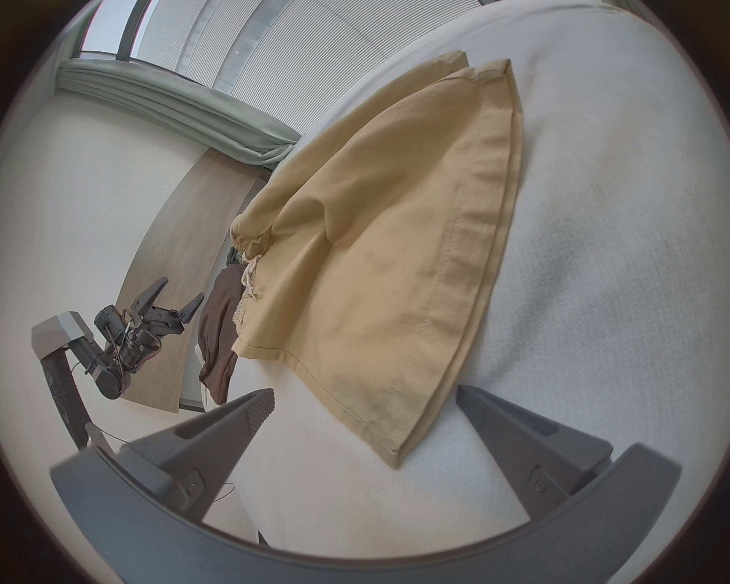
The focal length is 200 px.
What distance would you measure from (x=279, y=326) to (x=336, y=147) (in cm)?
17.8

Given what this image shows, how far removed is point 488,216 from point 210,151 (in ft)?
5.03

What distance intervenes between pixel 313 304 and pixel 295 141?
4.318ft

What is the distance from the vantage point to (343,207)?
147 mm

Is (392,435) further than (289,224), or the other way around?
(289,224)

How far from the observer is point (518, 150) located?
0.07 meters

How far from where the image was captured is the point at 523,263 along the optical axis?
0.217 ft

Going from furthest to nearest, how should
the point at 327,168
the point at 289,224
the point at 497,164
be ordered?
1. the point at 289,224
2. the point at 327,168
3. the point at 497,164

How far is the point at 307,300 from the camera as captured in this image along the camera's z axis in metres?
0.18

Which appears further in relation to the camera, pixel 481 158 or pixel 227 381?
pixel 227 381

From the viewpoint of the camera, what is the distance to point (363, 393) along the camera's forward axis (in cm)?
10.4

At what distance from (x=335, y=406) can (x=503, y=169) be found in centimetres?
17.0

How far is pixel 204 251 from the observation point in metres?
0.80

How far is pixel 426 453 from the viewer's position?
69 mm

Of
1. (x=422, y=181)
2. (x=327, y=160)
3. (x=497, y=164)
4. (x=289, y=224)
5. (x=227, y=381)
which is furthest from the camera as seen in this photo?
(x=227, y=381)

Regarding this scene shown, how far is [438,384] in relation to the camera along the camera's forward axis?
0.256ft

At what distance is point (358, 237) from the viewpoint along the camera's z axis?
0.15 metres

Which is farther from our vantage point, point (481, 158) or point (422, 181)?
point (422, 181)

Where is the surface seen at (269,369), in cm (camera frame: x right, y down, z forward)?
(-10.8, 8.8, 20.3)

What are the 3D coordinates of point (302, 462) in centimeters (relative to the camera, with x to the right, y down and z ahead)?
(-4.8, 13.0, 11.8)

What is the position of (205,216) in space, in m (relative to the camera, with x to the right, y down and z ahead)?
(-0.843, -0.402, 0.825)

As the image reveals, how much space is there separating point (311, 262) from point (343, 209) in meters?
0.06

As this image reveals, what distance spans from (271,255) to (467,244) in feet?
1.00
